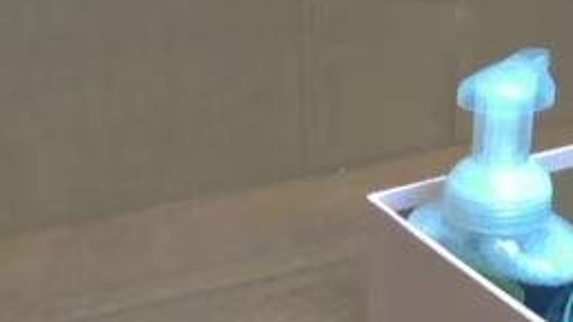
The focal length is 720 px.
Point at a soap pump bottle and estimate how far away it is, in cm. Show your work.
Location: (496, 225)
Opposite edges: (412, 220), (551, 190)
Apparent size = sqrt((551 - 412)^2 + (220 - 190)^2) = 142 px
Real size ≈ 6.1 cm
Depth = focal length * real size / apparent size = 720 * 6.1 / 142 = 30.9 cm
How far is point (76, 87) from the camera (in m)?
0.57
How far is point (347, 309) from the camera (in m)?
0.45
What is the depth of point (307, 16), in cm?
58.9
